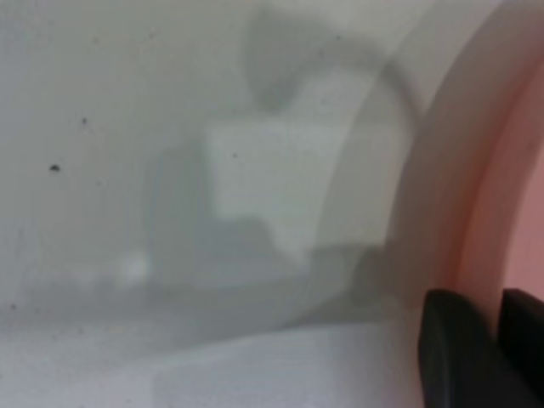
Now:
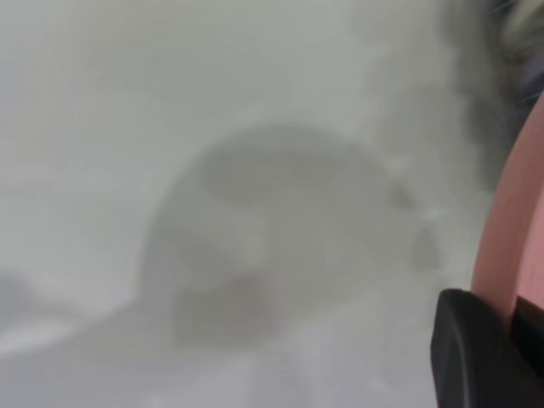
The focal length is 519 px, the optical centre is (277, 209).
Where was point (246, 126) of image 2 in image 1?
out of view
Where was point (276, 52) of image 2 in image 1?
out of view
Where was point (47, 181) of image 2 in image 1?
out of view
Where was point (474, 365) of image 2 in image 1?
on the gripper
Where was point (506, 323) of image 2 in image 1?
on the gripper
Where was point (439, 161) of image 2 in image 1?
out of view
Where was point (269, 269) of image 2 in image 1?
out of view
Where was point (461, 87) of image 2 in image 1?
out of view
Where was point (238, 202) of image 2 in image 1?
out of view
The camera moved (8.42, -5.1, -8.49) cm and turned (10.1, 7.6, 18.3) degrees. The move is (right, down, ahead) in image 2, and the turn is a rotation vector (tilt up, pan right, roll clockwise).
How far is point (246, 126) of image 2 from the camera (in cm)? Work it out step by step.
Match in image 1: out of view, so can't triangulate
Estimated depth ≈ 28.0 cm
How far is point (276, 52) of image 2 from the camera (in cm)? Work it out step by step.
Match in image 1: out of view, so can't triangulate
Estimated depth ≈ 29.8 cm
